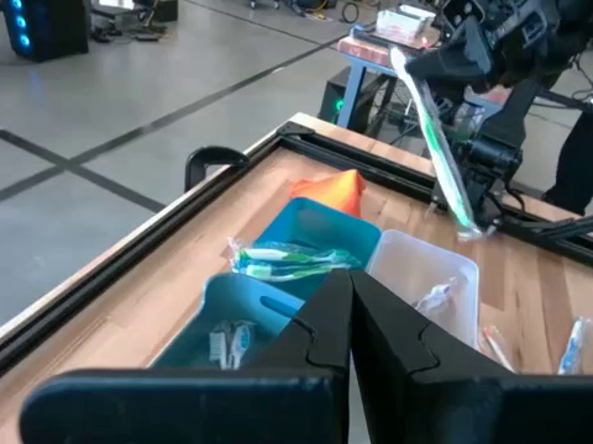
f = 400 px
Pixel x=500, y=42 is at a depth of 36.8 centimetres.
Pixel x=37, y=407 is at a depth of 3.6 centimetres.
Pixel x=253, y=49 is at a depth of 411.6 centimetres.
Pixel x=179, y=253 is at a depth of 51.1 centimetres.
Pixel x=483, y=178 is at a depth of 67.0 centimetres.
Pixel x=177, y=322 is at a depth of 43.0 centimetres.
